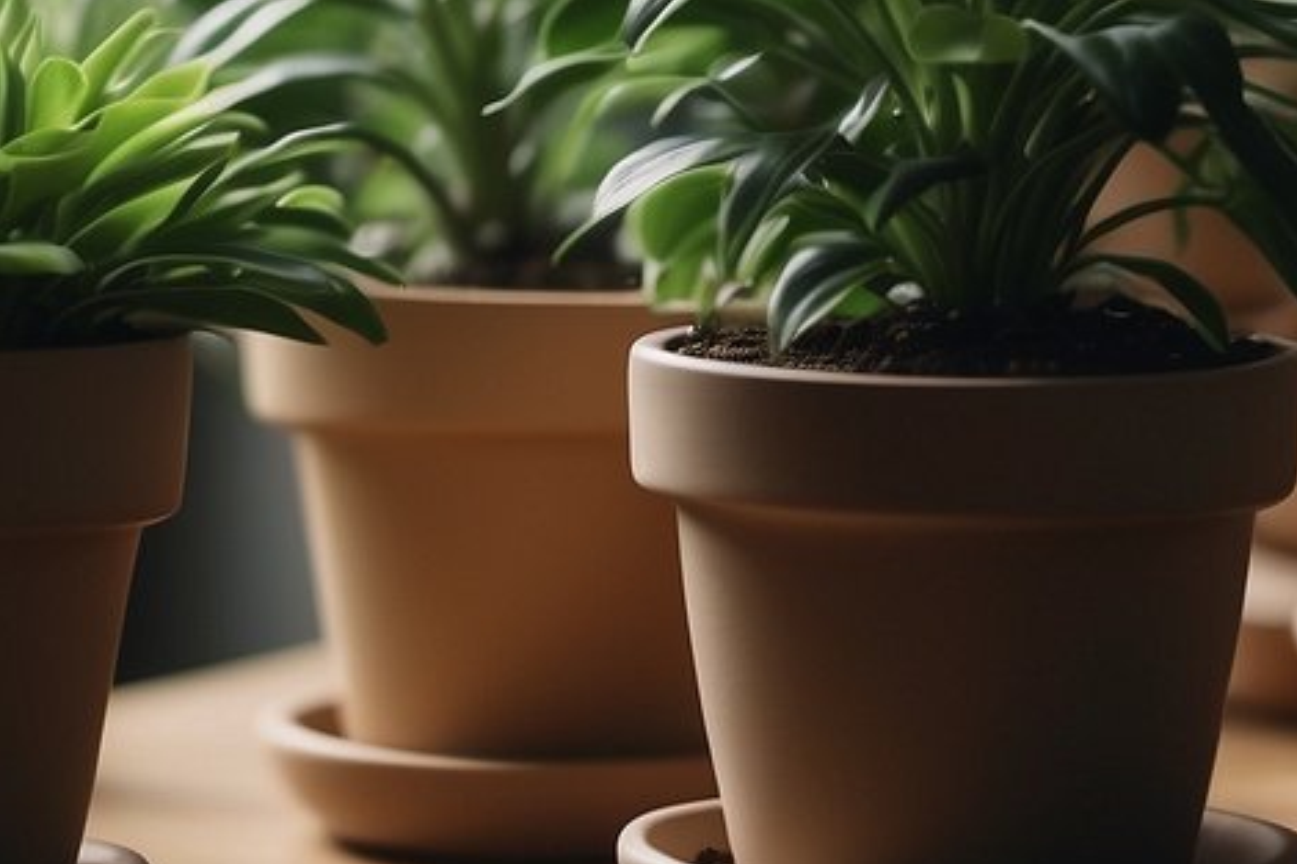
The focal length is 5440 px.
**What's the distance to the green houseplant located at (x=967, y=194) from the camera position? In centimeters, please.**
about 108.9 centimeters

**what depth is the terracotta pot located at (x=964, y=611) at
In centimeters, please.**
about 105.1 centimeters

